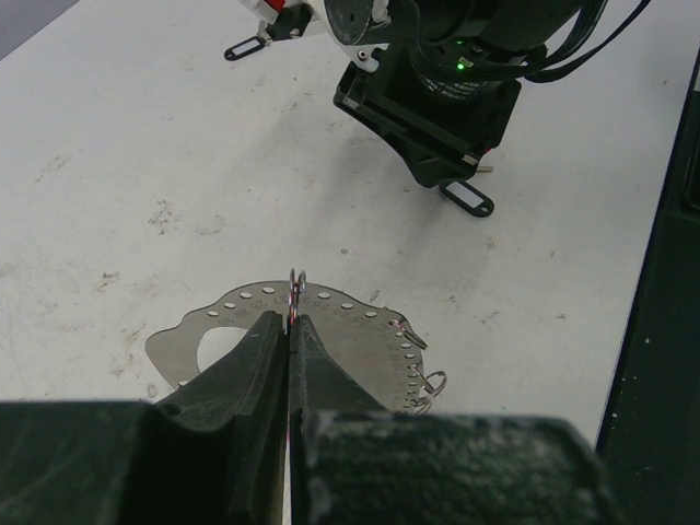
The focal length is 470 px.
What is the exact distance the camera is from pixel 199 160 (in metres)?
0.425

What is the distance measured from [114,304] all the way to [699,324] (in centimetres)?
40.4

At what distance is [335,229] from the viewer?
376 mm

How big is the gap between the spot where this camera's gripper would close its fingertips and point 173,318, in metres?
0.221

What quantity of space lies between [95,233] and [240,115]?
17.6 centimetres

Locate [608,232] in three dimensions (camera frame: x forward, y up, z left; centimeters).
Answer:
(36.5, 2.2, -18.9)

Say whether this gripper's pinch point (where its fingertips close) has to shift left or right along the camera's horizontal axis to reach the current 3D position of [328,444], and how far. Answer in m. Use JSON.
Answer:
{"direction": "right", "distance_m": 0.018}

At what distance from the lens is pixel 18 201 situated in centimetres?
40.7

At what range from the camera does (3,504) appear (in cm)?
2.7

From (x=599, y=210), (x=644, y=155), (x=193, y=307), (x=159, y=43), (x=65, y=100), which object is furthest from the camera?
(x=159, y=43)

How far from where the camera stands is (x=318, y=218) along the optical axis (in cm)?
38.2

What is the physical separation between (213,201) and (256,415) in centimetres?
34.6

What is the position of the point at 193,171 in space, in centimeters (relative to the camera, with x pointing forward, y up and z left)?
(41.7, 8.2, 14.2)

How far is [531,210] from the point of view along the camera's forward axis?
0.378 meters

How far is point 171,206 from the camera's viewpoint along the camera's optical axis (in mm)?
396

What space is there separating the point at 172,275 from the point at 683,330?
1.163 feet

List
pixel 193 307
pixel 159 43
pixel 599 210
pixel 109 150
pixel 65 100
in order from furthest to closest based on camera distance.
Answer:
pixel 159 43, pixel 65 100, pixel 109 150, pixel 599 210, pixel 193 307

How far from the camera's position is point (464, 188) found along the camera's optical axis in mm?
389

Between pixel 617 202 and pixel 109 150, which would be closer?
pixel 617 202

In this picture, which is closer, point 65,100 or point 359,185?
point 359,185

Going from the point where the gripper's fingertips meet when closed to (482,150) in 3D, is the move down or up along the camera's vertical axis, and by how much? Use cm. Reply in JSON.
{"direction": "up", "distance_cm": 8.7}

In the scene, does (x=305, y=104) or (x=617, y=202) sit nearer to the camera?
(x=617, y=202)

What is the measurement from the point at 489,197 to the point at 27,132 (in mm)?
456

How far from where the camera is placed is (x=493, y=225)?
0.372 metres

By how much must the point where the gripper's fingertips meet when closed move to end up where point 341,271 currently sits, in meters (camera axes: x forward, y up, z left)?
(0.206, 0.012, -0.013)

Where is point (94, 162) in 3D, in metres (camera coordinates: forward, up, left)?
(0.430, 0.096, 0.244)

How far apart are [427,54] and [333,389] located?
0.211m
